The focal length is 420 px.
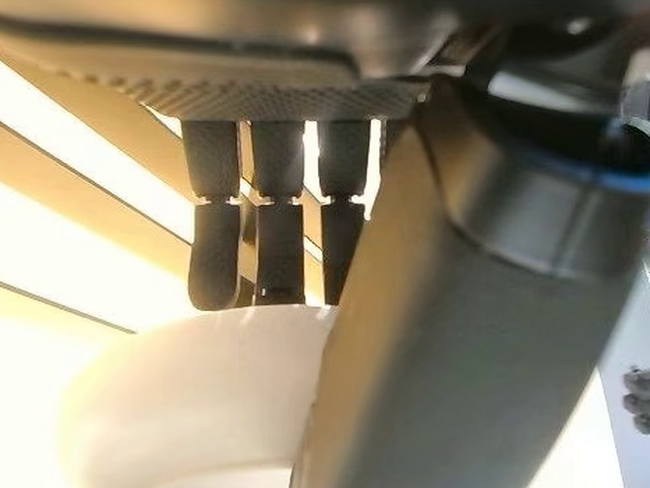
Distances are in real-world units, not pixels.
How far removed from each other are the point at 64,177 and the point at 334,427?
0.578 meters

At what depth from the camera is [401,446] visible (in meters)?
0.065

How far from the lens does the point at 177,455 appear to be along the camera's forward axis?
95 millimetres

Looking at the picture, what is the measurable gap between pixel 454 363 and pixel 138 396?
77 millimetres

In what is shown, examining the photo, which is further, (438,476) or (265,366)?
(265,366)

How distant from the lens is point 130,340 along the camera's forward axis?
111 millimetres

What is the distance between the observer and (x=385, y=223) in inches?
2.50

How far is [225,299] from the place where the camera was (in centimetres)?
13.7

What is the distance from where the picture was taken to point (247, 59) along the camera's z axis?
60 millimetres

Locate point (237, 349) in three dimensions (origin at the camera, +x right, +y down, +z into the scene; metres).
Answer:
(-0.019, 0.023, 0.095)

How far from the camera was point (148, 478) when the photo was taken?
0.098 meters

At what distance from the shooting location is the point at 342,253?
140 mm

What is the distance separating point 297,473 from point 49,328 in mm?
586

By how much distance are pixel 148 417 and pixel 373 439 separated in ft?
0.190

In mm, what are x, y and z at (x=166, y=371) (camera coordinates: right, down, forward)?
(-37, 30, 100)

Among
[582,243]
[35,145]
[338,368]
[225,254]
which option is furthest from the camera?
[35,145]

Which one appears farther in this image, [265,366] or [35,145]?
[35,145]

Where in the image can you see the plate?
(194, 434)
